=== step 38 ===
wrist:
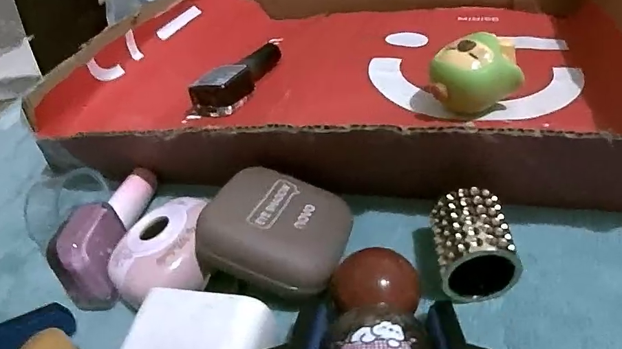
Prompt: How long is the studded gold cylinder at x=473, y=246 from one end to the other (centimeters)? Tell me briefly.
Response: Roughly 4 centimeters at its longest.

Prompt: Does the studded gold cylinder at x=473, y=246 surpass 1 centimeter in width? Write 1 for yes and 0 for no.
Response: 1

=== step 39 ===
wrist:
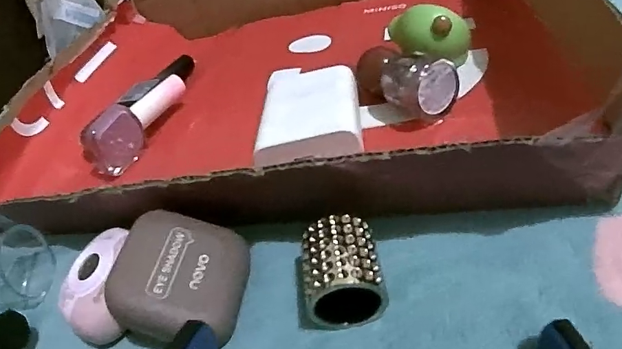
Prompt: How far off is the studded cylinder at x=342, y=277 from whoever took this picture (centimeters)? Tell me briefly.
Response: 12 centimeters from the camera.

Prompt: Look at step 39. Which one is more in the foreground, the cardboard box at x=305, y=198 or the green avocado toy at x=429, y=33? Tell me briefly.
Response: The cardboard box is closer to the camera.

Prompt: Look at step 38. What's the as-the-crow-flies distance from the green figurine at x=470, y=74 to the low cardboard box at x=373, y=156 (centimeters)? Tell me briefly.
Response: The distance is about 7 centimeters.

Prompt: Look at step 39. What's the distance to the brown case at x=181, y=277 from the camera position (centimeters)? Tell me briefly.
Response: It's 13 centimeters away.

